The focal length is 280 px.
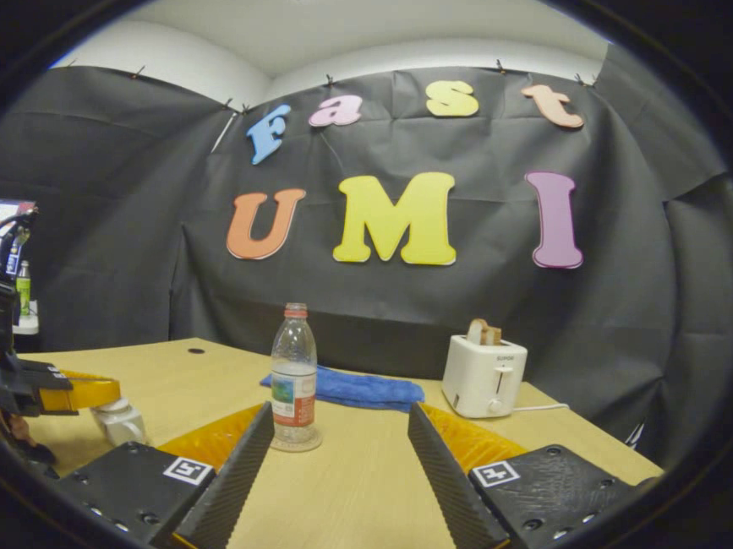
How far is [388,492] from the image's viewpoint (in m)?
0.212

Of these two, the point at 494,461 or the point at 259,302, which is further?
the point at 259,302

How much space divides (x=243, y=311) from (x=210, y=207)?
65.3 cm

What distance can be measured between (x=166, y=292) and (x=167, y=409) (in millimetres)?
929

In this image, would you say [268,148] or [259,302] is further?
[268,148]

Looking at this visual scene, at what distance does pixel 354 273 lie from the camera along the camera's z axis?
30.09 inches

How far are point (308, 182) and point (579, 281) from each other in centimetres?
92.9

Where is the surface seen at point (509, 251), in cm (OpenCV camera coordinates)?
(35.8, -7.0, 61.0)

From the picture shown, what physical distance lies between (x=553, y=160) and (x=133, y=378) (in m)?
1.276

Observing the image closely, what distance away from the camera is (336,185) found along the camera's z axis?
2.861 feet

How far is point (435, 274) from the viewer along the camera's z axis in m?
0.684

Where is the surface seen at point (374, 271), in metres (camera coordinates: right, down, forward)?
(0.021, -0.009, 0.745)

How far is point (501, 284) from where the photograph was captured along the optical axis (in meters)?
0.610

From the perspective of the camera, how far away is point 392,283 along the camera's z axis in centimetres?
72.0

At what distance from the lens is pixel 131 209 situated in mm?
859

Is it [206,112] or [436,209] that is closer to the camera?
[436,209]

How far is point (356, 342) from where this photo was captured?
731mm

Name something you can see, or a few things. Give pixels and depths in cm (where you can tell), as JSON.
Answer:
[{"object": "bottle", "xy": [294, 375], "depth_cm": 30.9}, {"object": "white teapot", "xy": [123, 423]}]
